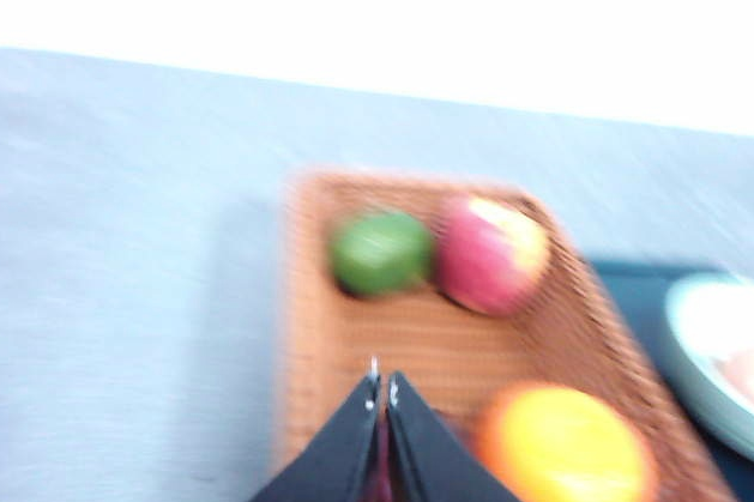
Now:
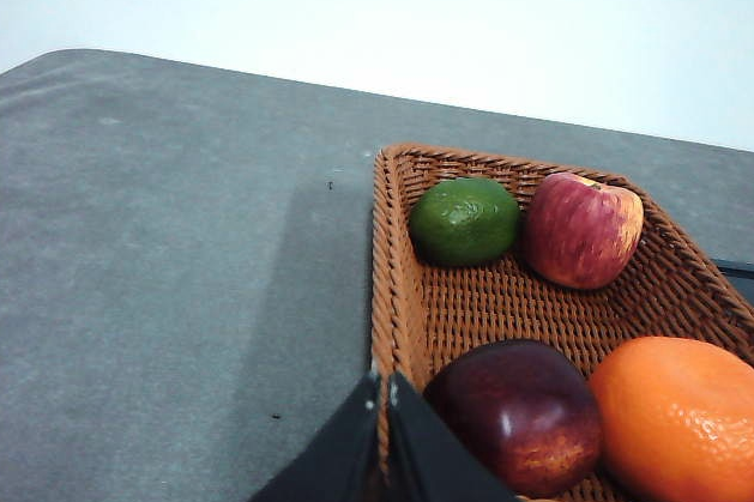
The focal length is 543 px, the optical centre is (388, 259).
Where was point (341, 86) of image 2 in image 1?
[267, 74]
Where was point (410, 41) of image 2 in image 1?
[336, 26]
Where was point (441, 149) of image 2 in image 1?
[360, 175]
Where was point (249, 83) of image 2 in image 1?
[169, 75]
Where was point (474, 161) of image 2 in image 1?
[395, 189]
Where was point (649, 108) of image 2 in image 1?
[576, 87]
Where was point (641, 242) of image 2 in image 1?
[547, 272]
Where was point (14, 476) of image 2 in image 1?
out of view
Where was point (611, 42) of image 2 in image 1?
[538, 24]
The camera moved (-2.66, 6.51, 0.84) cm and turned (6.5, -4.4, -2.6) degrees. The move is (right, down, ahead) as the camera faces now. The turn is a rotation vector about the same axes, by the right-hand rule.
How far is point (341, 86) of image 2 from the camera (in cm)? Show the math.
Same point in image 1: (267, 74)
Lens distortion: small
Corrected for the turn = (267, 74) rotated by (-6.5, 4.4, 2.6) degrees = (320, 138)
Disparity in y = 138 - 86 = 52 px
Pixels from centre = 138 - 259 = -121 px
Depth = (focal length * move down - pixels from centre * move ahead) / disparity = (543 * 6.51 - (-121) * 0.84) / 52 = (3534.93 - (-101.64)) / 52 = 3636.57 / 52 = 69.9 cm
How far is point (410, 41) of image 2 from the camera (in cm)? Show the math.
Same point in image 1: (336, 26)
Lens distortion: small
Corrected for the turn = (336, 26) rotated by (-6.5, 4.4, 2.6) degrees = (388, 95)
Disparity in y = 95 - 41 = 54 px
Pixels from centre = 95 - 259 = -164 px
Depth = (focal length * move down - pixels from centre * move ahead) / disparity = (543 * 6.51 - (-164) * 0.84) / 54 = (3534.93 - (-137.76)) / 54 = 3672.69 / 54 = 68.0 cm
